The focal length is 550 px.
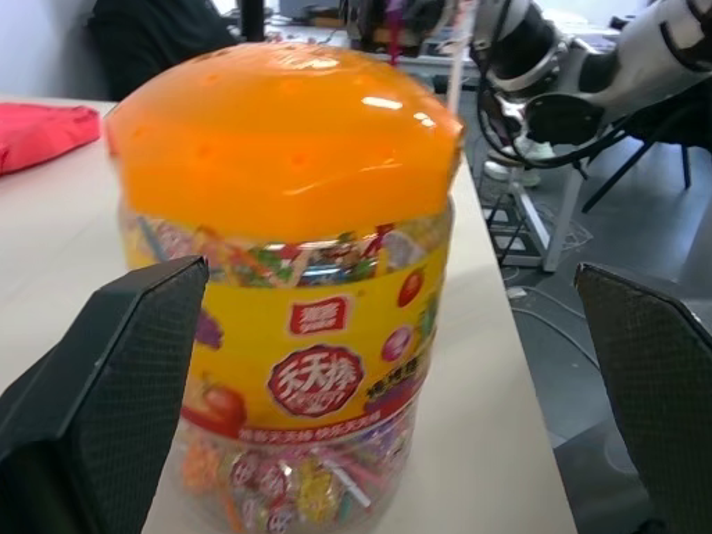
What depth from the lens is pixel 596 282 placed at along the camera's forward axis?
3.91 inches

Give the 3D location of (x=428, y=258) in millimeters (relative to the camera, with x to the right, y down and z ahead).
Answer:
(24, -3, 181)

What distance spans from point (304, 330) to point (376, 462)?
0.09 meters

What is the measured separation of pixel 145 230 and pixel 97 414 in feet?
0.37

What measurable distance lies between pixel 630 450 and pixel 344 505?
0.17 metres

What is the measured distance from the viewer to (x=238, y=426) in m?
0.19

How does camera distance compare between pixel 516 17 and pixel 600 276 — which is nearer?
pixel 600 276

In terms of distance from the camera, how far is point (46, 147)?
0.64m

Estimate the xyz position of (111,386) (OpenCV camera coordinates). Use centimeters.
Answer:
(-2.8, 1.4, 6.4)

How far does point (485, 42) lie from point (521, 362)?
9.41 inches

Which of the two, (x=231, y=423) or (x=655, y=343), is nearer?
(x=655, y=343)

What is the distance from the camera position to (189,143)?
149 millimetres

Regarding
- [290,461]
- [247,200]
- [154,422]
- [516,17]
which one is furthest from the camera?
[516,17]

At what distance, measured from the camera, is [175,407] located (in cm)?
8.6

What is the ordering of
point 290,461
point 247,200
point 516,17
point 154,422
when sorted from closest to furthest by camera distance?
point 154,422, point 247,200, point 290,461, point 516,17

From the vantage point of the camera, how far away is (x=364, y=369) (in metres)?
0.18

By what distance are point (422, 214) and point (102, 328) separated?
0.12 m

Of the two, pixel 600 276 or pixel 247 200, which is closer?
pixel 600 276

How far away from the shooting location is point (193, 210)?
151 mm

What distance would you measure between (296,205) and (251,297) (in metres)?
0.03

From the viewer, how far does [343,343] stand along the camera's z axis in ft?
0.57

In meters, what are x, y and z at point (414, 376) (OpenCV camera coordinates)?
(0.022, 0.042, 0.215)

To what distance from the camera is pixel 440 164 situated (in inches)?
6.80
